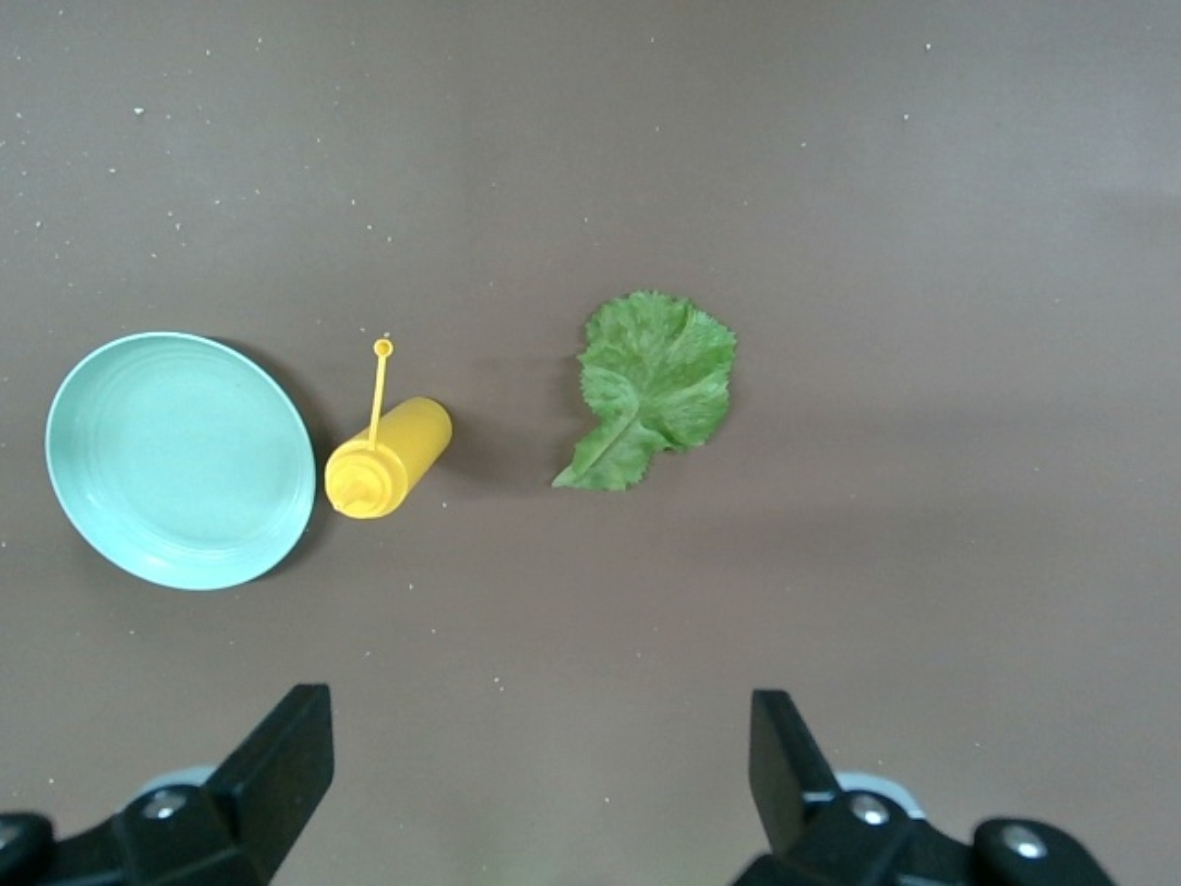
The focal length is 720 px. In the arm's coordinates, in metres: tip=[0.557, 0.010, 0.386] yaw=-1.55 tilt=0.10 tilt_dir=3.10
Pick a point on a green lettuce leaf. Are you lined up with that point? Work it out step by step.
Green lettuce leaf: at (657, 359)
Going straight down, the gripper lands at: (579, 416)
Error right in the picture ≈ 0.059 m
Error up in the picture ≈ 0.045 m
Picture right, in the arm's axes = (cos(yaw), sin(yaw)) = (cos(-1.55), sin(-1.55)) = (0.021, -1.000)
Picture up, in the arm's axes = (-sin(yaw), cos(yaw)) = (1.000, 0.021)
Move = error right × picture right + error up × picture up = 0.059 × (0.021, -1.000) + 0.045 × (1.000, 0.021) = (0.046, -0.058) m
New position = tip + move = (0.557, 0.010) + (0.046, -0.058) = (0.603, -0.048) m
Distance to move = √(0.046² + (-0.058)²) = 0.074 m
Lined up (within 0.02 m)? 0.074 ≥ 0.02, so no
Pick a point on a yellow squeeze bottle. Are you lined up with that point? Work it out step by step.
Yellow squeeze bottle: at (375, 469)
Going straight down, the gripper lands at: (579, 416)
Error right in the picture ≈ -0.111 m
Error up in the picture ≈ -0.003 m
Picture right, in the arm's axes = (cos(yaw), sin(yaw)) = (cos(-1.55), sin(-1.55)) = (0.021, -1.000)
Picture up, in the arm's axes = (-sin(yaw), cos(yaw)) = (1.000, 0.021)
Move = error right × picture right + error up × picture up = -0.111 × (0.021, -1.000) + (-0.003) × (1.000, 0.021) = (-0.005, 0.111) m
New position = tip + move = (0.557, 0.010) + (-0.005, 0.111) = (0.552, 0.121) m
Distance to move = √((-0.005)² + 0.111²) = 0.111 m
Lined up (within 0.02 m)? 0.111 ≥ 0.02, so no
